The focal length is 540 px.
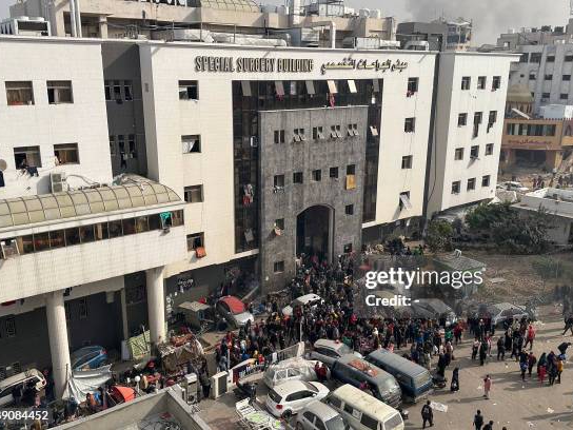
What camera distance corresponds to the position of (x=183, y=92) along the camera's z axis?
91.7ft

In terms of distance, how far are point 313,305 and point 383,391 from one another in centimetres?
987

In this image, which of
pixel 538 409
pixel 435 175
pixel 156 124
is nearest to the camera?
pixel 538 409

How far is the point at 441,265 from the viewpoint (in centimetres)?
2971

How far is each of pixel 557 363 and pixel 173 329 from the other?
19434mm

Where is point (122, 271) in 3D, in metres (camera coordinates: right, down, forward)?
(-7.56, 2.60, 24.86)

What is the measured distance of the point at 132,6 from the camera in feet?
148

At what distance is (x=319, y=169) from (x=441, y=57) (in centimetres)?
1399

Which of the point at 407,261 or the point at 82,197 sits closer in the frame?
the point at 82,197

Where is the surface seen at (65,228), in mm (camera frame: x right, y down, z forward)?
(-9280, 555, 22681)

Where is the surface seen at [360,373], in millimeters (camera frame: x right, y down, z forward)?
(3128, 6675, 22500)

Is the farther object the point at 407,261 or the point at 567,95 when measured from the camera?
the point at 567,95

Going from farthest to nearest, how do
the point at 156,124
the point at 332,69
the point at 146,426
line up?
the point at 332,69
the point at 156,124
the point at 146,426

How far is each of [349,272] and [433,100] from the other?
50.3ft

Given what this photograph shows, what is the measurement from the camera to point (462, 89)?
135 ft

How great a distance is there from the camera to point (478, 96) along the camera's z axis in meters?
42.9

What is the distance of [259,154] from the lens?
3148cm

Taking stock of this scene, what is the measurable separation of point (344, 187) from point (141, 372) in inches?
707

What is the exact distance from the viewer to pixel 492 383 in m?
24.2

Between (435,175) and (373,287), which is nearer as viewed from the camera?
(373,287)

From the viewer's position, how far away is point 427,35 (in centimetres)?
4373

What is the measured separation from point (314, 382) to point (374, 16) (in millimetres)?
53904

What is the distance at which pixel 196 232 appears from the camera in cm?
2991
